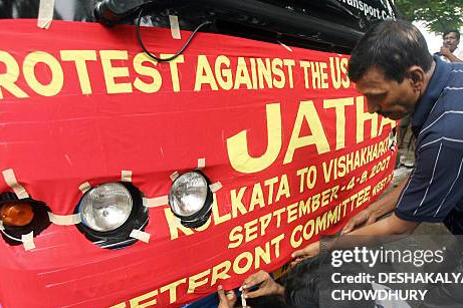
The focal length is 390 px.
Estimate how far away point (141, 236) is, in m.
1.222
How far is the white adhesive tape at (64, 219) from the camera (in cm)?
109.4
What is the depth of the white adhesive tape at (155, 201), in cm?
124.6
